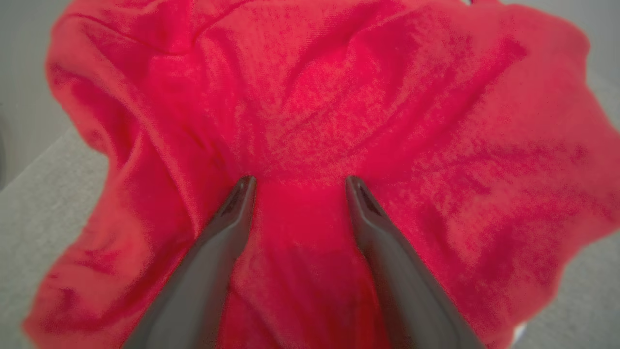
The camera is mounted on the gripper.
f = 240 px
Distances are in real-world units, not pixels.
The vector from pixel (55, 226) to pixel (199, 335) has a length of 4.4 inches.
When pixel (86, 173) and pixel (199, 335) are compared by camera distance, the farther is pixel (86, 173).
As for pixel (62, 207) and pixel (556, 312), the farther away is pixel (62, 207).
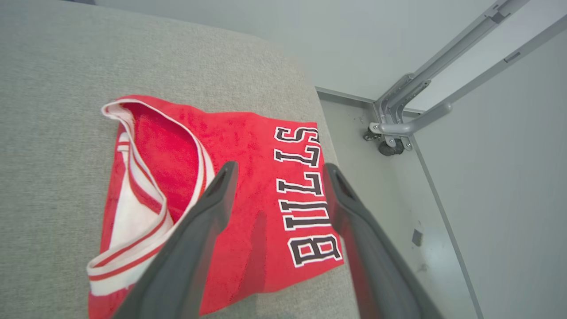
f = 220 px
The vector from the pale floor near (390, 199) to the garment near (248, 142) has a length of 24.7 inches.
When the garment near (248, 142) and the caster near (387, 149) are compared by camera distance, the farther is the caster.
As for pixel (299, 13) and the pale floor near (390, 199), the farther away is the pale floor near (390, 199).
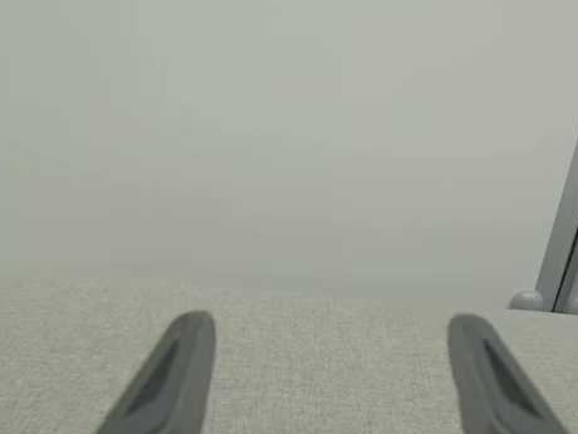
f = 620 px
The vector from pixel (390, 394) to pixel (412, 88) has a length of 16.5 inches.
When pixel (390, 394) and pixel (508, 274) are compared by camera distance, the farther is pixel (508, 274).
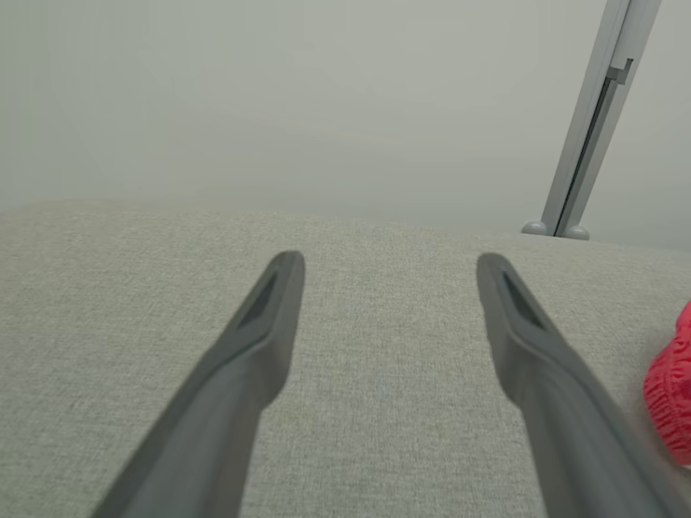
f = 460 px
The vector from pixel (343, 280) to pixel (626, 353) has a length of 7.6 inches.
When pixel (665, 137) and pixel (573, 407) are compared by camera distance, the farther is pixel (665, 137).
